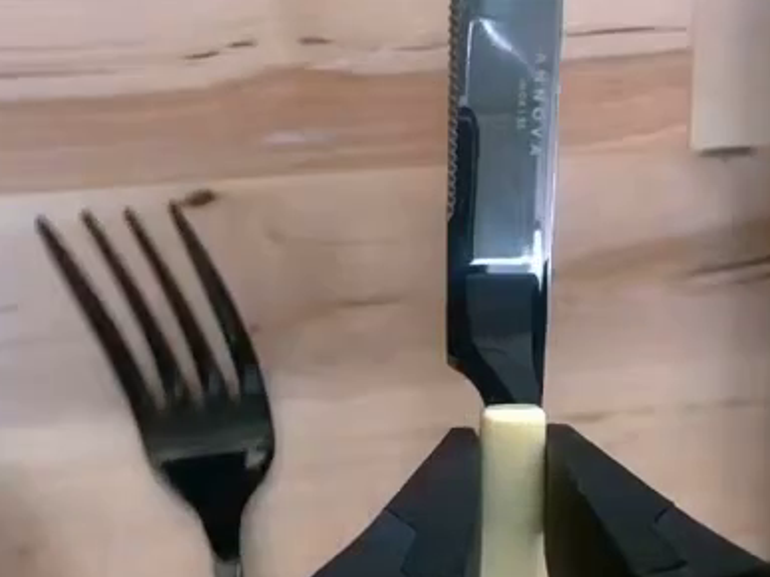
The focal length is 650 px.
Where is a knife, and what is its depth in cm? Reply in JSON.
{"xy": [504, 12], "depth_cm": 8.5}
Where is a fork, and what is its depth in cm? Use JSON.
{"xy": [207, 422], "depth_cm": 12.2}
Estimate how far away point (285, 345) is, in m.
0.119
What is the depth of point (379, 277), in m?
0.118
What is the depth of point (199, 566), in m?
0.128
